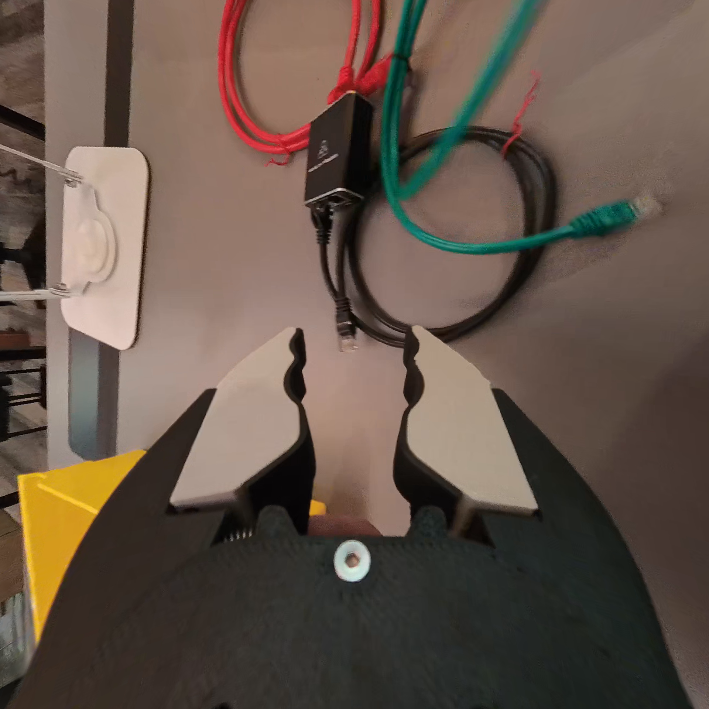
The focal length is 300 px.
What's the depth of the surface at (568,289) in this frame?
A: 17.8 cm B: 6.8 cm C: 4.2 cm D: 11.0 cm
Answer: A
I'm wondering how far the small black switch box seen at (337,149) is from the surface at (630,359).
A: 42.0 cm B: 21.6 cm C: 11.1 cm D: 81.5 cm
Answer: B
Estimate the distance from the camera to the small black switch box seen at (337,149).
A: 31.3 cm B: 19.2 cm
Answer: B
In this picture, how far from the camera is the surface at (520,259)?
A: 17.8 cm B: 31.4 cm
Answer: A
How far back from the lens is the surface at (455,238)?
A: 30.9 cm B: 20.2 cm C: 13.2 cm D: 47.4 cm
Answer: B
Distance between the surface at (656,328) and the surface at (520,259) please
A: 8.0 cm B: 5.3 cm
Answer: A
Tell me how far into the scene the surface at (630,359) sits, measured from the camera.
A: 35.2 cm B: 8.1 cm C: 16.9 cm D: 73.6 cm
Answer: C
